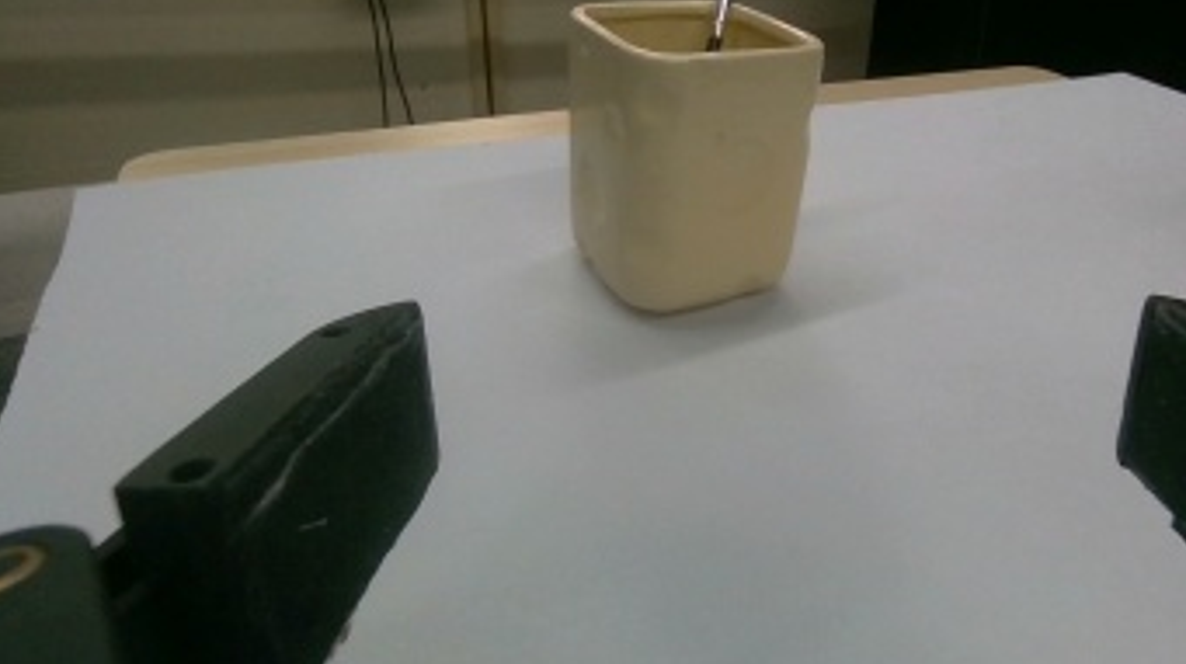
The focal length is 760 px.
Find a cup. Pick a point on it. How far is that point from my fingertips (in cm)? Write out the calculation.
Where the fingertips would meet: pixel (767, 331), depth: about 11.4 cm
Cup: pixel (690, 116), depth: about 26.3 cm
Ahead = object depth - fingertip depth = 26.3 - 11.4 = 14.9 cm
Right of the fingertips: about -1.4 cm
Down from the fingertips: about -6.5 cm
Total distance = sqrt(ahead^2 + right^2 + down^2) = sqrt(14.9^2 + (-1.4)^2 + (-6.5)^2) = 16.3 cm
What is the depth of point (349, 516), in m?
0.072
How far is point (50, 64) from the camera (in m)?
1.130
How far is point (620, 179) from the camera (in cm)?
28.2
